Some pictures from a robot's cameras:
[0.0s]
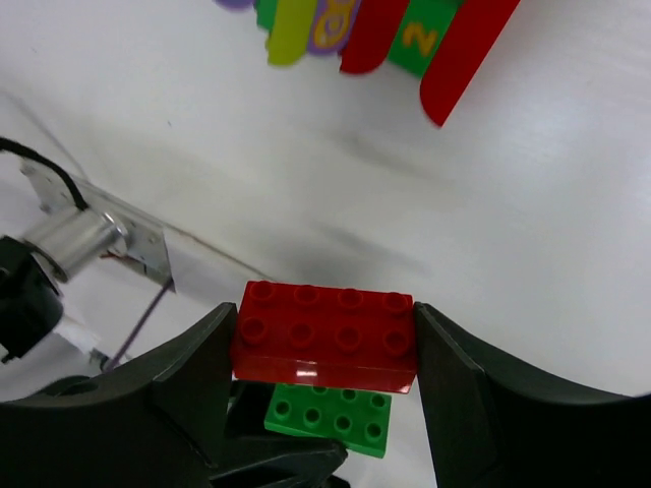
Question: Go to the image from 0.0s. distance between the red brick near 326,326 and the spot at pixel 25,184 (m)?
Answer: 0.524 m

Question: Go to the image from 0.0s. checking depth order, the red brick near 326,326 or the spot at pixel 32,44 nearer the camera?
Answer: The red brick near 326,326

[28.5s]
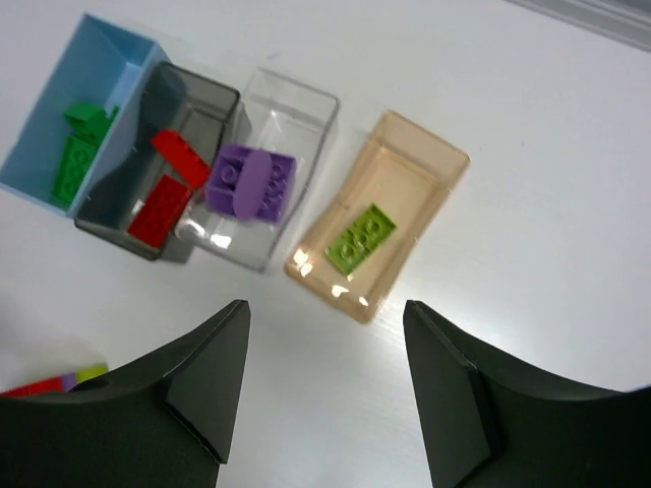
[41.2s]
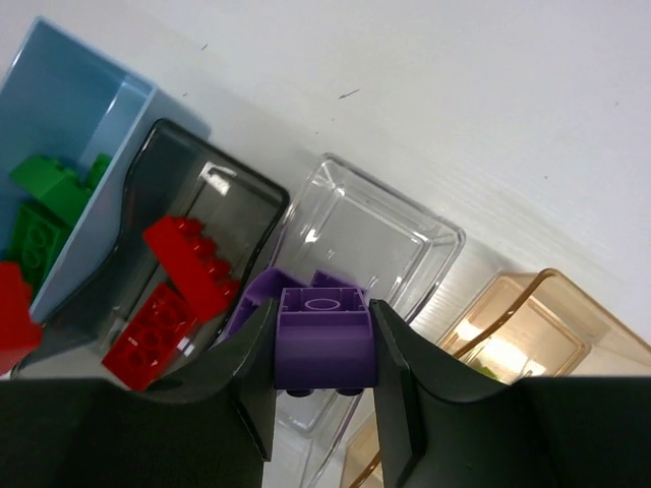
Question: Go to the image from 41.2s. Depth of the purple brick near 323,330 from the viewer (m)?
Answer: 0.123 m

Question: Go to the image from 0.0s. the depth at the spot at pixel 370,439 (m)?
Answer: 0.204 m

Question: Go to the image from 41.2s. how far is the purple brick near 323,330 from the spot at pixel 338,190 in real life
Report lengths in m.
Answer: 0.146 m

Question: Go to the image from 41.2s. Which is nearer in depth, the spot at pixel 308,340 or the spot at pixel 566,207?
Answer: The spot at pixel 308,340

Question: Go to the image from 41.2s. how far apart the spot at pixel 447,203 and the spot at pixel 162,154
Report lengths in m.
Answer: 0.169 m

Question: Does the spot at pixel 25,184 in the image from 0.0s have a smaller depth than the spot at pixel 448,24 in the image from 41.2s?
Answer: No

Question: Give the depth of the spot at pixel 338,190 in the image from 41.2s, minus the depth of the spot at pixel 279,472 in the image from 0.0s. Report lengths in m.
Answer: 0.034 m

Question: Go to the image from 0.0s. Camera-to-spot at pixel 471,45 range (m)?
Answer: 0.163 m

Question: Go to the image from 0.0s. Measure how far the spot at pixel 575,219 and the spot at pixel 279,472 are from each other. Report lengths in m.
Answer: 0.219 m

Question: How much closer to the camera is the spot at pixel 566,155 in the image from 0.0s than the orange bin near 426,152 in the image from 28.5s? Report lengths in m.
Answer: 0.147 m

